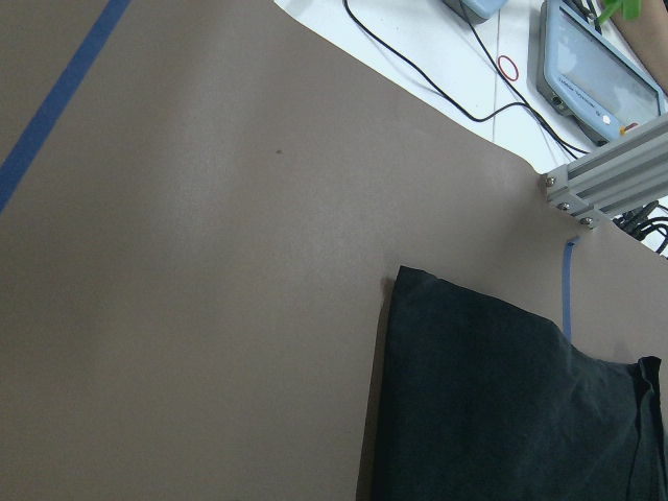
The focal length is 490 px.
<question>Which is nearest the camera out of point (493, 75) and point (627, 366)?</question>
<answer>That's point (627, 366).</answer>
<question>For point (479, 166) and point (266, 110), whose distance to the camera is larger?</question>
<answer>I'd go with point (479, 166).</answer>
